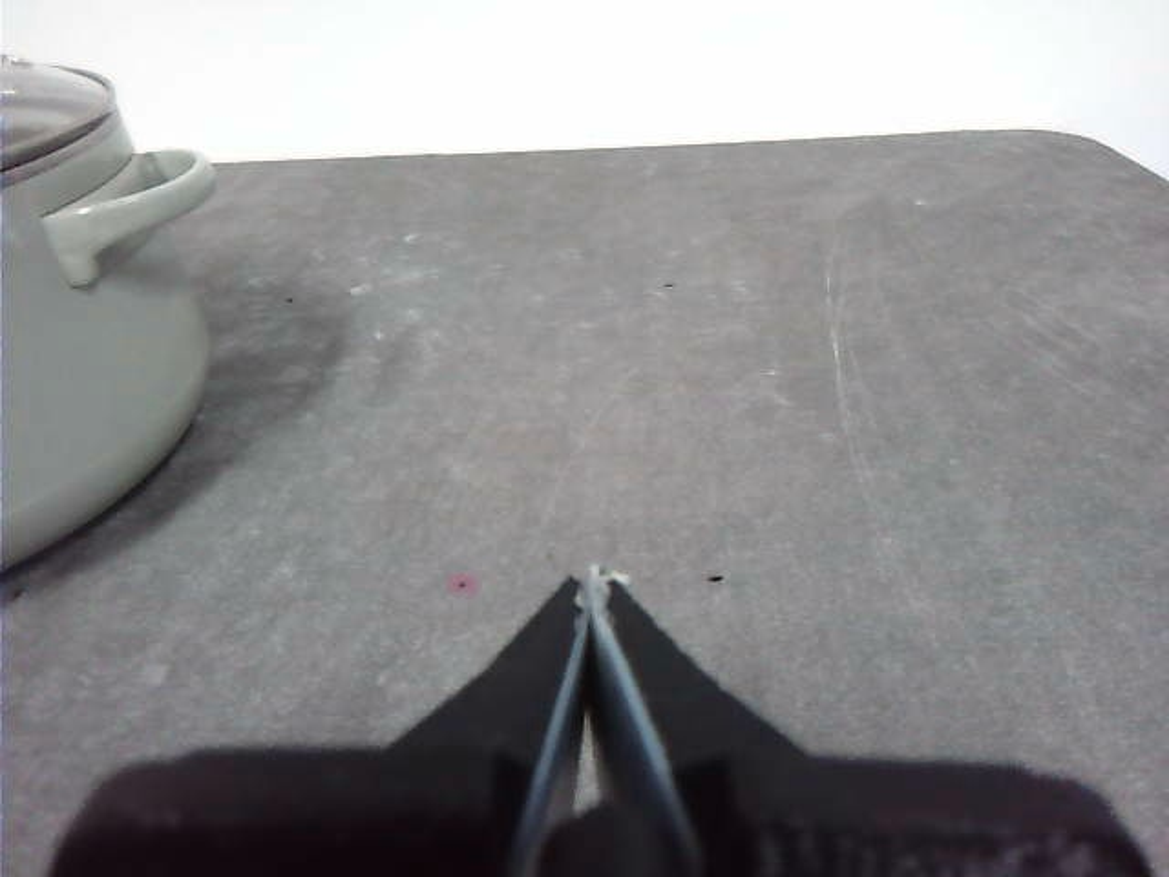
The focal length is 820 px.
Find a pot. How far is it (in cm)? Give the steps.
Pixel: (103, 351)
Opposite edges: (106, 83), (106, 507)
Apparent size = 507 - 83 = 424 px
Physical size: about 15.6 cm
Distance = focal length * physical size / apparent size = 820 * 15.6 / 424 = 30.2 cm
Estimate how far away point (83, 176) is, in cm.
28.2
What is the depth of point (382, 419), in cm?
38.0
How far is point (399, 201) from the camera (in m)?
0.624
